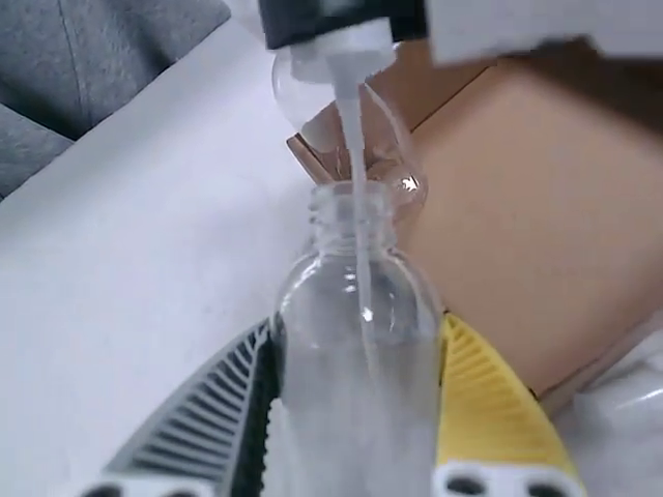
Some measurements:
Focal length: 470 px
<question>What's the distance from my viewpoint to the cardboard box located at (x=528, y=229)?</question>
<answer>The cardboard box located at (x=528, y=229) sits about 21.2 centimeters away.</answer>
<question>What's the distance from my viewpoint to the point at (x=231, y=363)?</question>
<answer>The point at (x=231, y=363) sits about 12.9 centimeters away.</answer>
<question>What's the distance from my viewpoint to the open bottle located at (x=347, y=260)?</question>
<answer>The open bottle located at (x=347, y=260) sits about 14.0 centimeters away.</answer>
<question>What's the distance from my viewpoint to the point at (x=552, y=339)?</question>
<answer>The point at (x=552, y=339) sits about 18.7 centimeters away.</answer>
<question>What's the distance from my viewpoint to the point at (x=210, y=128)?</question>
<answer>The point at (x=210, y=128) sits about 34.0 centimeters away.</answer>
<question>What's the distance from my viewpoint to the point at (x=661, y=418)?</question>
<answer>The point at (x=661, y=418) sits about 16.1 centimeters away.</answer>
